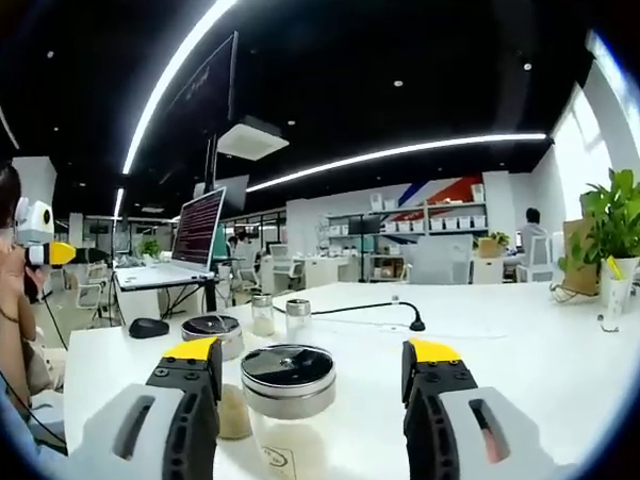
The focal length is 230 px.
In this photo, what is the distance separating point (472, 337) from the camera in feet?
1.10

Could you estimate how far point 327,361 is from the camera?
0.376ft

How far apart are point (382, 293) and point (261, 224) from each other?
15.784 feet

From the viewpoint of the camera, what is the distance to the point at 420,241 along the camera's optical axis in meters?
1.52

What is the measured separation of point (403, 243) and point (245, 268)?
371.7cm

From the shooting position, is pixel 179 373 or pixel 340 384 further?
pixel 340 384

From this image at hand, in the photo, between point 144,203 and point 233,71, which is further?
point 144,203

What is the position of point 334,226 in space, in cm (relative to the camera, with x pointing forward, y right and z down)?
(551.1, 36.6, -34.0)

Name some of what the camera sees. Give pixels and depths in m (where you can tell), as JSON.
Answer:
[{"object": "bottle", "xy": [228, 335], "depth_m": 0.157}, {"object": "white tabletop", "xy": [528, 348]}]

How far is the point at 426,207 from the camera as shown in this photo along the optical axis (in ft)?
15.05

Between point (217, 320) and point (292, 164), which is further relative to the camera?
point (292, 164)

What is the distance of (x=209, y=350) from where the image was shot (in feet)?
0.29

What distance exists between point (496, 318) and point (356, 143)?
11.888ft

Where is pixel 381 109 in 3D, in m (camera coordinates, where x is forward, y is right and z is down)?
(2.489, 0.814, -1.701)

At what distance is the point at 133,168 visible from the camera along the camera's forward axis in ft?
10.39

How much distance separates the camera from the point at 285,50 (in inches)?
57.96

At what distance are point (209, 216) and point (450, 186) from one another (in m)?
5.14

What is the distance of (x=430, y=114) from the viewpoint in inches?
98.11
